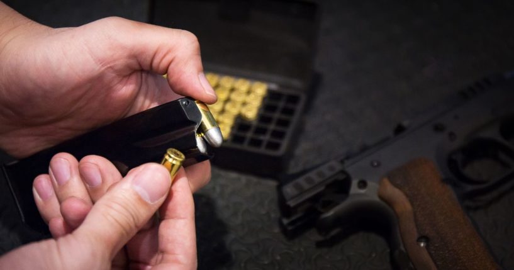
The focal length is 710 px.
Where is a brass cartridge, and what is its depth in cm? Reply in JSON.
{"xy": [209, 126], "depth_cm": 35.1}
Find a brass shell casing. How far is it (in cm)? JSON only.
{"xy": [206, 118], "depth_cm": 35.3}
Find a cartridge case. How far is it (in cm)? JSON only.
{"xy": [173, 161], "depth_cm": 34.5}
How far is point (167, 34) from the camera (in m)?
0.38
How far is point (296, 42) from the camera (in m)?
0.49
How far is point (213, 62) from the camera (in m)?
0.52
